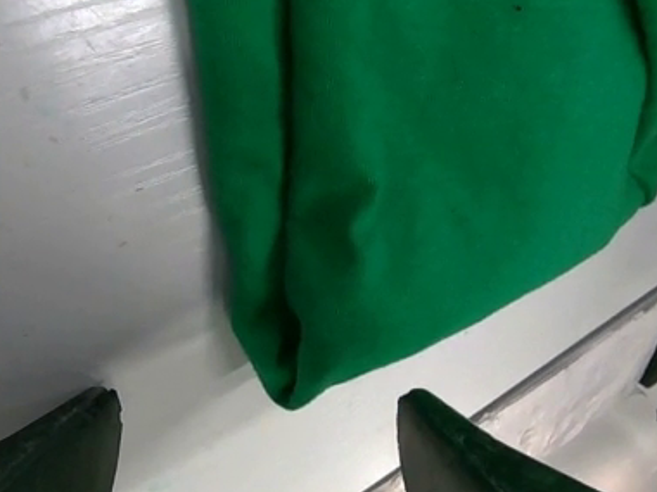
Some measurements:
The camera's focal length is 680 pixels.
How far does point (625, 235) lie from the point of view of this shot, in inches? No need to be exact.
11

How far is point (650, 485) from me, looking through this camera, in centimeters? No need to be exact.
66

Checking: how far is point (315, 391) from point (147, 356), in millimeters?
40

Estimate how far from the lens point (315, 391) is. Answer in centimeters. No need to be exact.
16

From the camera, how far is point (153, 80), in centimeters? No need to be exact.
12

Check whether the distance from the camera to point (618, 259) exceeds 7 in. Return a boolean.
true

